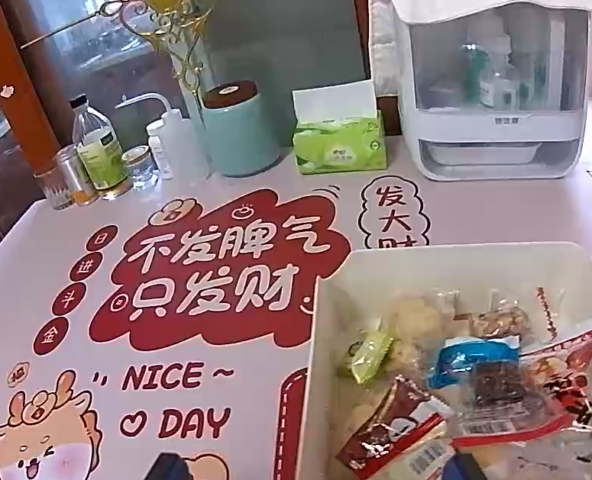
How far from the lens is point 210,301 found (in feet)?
1.720

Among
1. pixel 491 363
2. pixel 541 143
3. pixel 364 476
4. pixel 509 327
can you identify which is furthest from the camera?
pixel 541 143

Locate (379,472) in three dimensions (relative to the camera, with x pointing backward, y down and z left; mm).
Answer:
(-275, 151, -55)

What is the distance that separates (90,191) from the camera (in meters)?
0.804

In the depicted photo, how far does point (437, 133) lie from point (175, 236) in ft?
1.251

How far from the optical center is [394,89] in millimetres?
681

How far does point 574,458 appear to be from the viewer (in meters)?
0.234

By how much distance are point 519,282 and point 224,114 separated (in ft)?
1.577

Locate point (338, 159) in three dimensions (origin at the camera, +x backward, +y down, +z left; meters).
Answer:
(-0.676, -0.120, -0.061)

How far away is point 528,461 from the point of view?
23.8 centimetres

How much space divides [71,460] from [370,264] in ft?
1.140

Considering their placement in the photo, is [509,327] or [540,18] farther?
[540,18]

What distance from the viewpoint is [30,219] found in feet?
2.789

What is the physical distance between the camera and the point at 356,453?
0.996 feet

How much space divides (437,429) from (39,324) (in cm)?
53.5

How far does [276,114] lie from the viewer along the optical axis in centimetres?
79.9

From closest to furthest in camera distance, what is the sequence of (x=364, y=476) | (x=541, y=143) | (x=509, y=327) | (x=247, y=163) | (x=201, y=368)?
(x=364, y=476), (x=509, y=327), (x=201, y=368), (x=541, y=143), (x=247, y=163)

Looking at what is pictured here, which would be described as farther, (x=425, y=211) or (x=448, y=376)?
(x=425, y=211)

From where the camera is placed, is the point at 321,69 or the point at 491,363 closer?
the point at 491,363

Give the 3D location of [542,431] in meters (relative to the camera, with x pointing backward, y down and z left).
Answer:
(-0.257, 0.120, -0.164)

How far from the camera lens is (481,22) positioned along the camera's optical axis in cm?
49.9

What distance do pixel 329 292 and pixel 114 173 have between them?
53.7cm

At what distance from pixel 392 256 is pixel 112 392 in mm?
314
